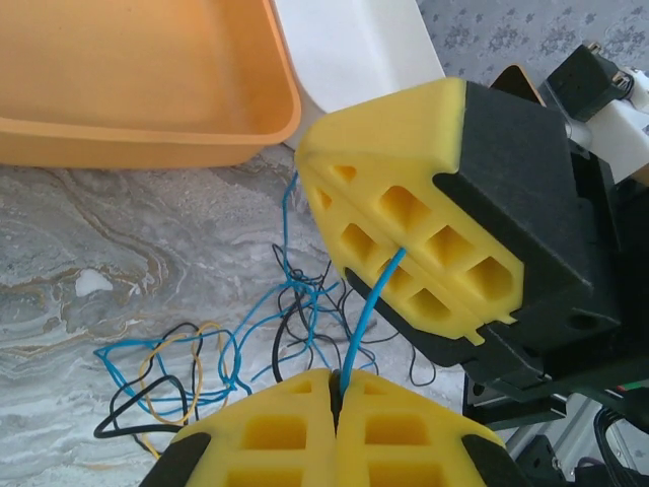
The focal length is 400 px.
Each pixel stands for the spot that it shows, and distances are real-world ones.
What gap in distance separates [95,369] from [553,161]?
0.273 metres

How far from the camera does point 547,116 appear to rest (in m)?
0.099

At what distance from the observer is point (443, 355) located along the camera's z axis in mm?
107

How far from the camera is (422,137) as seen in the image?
8.0 centimetres

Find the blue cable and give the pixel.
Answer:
[364, 314]

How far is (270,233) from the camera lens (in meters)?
0.363

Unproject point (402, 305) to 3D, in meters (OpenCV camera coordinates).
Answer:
(0.019, 0.016, 0.103)

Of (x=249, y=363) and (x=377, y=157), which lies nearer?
(x=377, y=157)

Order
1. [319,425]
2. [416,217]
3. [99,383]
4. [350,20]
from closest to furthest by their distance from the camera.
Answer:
[319,425]
[416,217]
[99,383]
[350,20]

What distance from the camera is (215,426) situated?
6.6 cm

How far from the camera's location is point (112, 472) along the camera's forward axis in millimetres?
236

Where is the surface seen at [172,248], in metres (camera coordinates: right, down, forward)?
(-0.120, 0.003, 0.305)

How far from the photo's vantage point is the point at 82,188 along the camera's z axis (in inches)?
11.03

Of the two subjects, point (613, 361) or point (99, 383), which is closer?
point (613, 361)

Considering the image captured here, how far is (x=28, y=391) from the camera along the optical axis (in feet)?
0.743

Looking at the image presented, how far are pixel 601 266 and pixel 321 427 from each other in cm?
7.1

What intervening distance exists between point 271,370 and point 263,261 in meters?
0.092

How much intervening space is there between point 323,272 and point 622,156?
27.7 cm
